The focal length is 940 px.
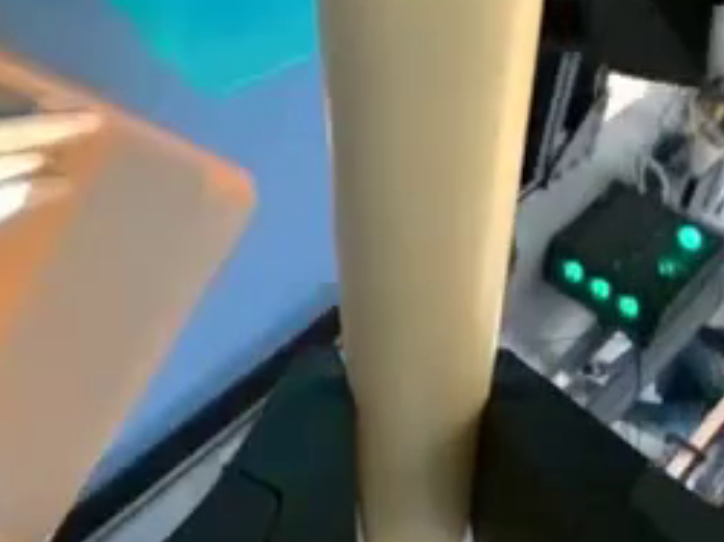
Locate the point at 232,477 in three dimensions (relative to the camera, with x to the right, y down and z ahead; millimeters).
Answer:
(-10, 16, 72)

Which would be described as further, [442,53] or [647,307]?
[647,307]

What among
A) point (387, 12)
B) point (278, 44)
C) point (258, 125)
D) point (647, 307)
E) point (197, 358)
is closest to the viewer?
point (387, 12)

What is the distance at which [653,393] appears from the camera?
11.823ft

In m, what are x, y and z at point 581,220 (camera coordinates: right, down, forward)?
(0.829, -0.194, 3.639)

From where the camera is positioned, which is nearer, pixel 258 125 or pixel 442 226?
pixel 442 226

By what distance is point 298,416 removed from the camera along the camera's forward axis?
0.083m

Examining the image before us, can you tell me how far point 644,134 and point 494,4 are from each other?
379.2 centimetres

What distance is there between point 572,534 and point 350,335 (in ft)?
0.098

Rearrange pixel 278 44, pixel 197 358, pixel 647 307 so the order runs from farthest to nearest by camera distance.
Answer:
pixel 647 307, pixel 197 358, pixel 278 44

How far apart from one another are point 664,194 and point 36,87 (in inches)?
150.59

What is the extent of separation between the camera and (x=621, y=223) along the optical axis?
3.633 metres

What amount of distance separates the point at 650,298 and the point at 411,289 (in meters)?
3.511

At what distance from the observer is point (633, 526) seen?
0.067 meters

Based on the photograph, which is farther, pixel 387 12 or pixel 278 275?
pixel 278 275

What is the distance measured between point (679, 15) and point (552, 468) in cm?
8.8

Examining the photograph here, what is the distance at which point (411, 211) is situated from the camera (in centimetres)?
7.6

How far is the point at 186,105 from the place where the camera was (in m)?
0.370

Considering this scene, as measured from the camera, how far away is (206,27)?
314mm

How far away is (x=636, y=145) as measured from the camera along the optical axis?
3649 millimetres

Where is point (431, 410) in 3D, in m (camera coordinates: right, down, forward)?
(0.006, 0.013, 0.089)

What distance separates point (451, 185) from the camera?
7.5 cm

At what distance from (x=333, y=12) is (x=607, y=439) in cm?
4.2
